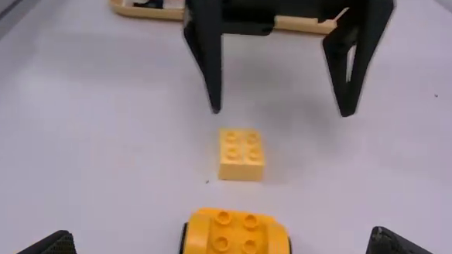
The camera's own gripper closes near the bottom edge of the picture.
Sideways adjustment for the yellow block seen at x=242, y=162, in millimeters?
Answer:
It comes to 16 mm right.
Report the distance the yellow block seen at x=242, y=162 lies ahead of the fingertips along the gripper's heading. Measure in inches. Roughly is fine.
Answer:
5 in more.
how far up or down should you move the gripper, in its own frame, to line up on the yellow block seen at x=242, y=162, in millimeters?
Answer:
Move 39 mm down.
